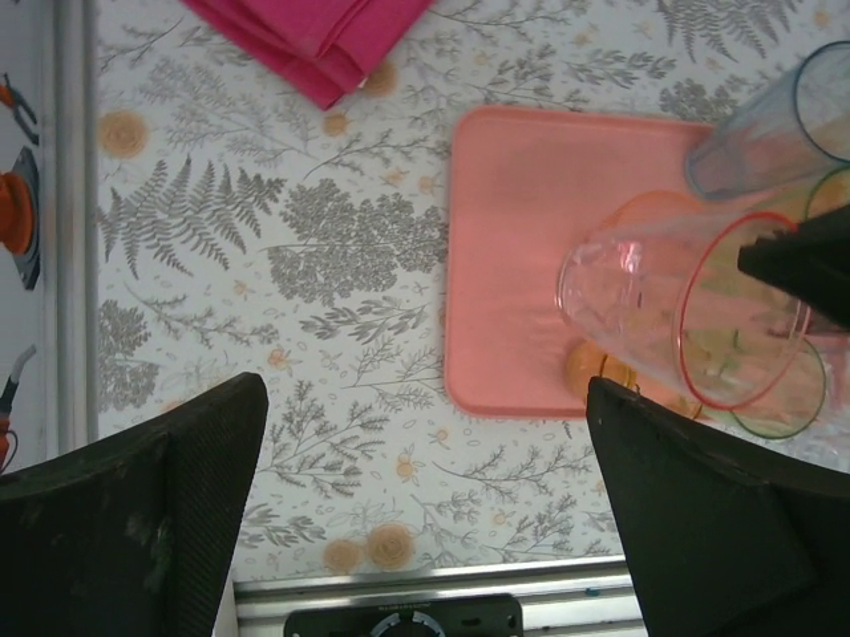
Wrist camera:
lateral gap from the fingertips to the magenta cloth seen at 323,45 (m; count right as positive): -0.082
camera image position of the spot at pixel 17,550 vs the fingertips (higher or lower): lower
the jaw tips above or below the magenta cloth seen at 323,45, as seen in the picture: below
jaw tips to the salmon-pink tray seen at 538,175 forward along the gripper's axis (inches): 12.4
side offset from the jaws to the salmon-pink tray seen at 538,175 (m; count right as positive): 0.100
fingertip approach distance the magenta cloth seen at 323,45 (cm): 34.6
